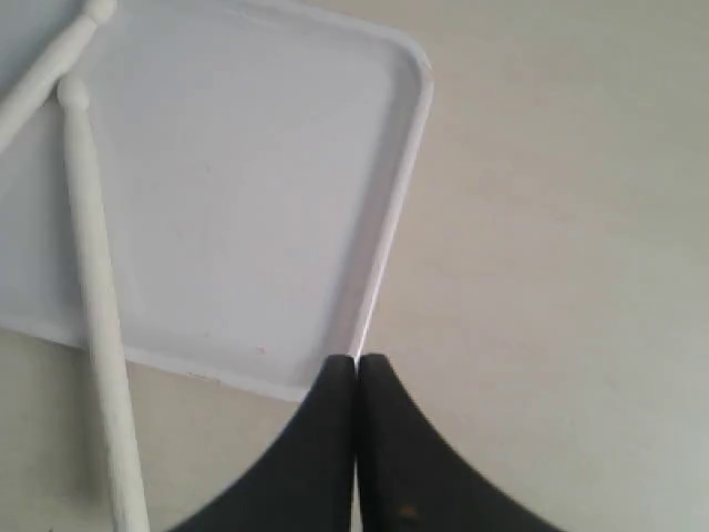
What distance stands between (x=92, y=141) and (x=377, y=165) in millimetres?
150

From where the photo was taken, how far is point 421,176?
290 millimetres

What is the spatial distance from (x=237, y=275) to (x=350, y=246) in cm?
6.0

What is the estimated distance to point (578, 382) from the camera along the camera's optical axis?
27.8cm

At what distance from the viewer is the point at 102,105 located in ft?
0.96

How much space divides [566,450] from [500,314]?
0.07 metres

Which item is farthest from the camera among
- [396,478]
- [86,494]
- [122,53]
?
[122,53]

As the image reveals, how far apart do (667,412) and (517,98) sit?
0.584 feet

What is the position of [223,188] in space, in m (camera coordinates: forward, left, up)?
(0.287, 0.068, 0.029)

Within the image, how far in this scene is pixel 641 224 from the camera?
287mm

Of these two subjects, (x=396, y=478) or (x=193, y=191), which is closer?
(x=396, y=478)

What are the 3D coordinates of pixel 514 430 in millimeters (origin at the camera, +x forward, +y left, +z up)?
(275, -81, -93)

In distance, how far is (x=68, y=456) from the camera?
27.4 centimetres

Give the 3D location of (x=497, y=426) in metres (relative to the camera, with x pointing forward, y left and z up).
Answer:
(0.275, -0.073, -0.091)

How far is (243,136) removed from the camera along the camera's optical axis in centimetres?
29.0

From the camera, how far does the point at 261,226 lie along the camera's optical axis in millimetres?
284

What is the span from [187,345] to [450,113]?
18.3 cm

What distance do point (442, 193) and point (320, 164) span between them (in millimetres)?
66

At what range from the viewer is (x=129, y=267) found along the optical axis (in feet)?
0.92

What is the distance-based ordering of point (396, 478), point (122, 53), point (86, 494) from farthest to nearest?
point (122, 53)
point (86, 494)
point (396, 478)

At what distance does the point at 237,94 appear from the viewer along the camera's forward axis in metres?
0.29

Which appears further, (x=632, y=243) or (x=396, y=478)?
(x=632, y=243)

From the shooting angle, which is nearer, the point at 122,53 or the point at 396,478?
the point at 396,478
